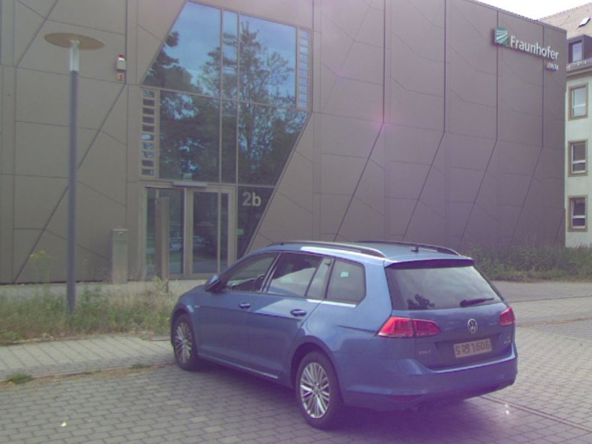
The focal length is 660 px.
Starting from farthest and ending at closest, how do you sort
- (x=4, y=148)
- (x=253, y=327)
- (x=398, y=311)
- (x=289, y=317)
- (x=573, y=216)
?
1. (x=573, y=216)
2. (x=4, y=148)
3. (x=253, y=327)
4. (x=289, y=317)
5. (x=398, y=311)

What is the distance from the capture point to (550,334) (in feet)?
31.8

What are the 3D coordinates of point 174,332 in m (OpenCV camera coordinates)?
(-1.37, 1.24, 8.01)

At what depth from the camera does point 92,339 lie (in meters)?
9.39

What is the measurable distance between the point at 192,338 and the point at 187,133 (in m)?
36.4

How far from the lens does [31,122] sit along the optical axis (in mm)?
16886

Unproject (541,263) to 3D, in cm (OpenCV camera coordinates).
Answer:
(824, 135, 2105)

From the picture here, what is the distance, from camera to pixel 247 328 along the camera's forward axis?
6.39m

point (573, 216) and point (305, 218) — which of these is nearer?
point (305, 218)

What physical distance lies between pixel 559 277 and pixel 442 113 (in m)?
7.13

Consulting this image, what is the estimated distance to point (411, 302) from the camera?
196 inches

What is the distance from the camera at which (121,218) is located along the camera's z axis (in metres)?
17.8

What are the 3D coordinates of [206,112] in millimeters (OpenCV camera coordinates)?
(-5101, -6261, 40919)

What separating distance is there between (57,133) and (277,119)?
31.1 meters

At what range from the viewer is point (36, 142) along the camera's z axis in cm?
1694

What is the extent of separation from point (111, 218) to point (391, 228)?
8.87m

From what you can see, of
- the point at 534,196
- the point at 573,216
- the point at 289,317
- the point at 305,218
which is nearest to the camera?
the point at 289,317

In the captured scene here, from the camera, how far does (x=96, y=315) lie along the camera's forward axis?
10.3 meters

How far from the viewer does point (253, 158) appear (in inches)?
1693

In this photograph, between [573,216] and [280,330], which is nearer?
[280,330]

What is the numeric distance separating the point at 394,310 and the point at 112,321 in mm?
6139

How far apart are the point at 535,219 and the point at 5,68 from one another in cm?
1869
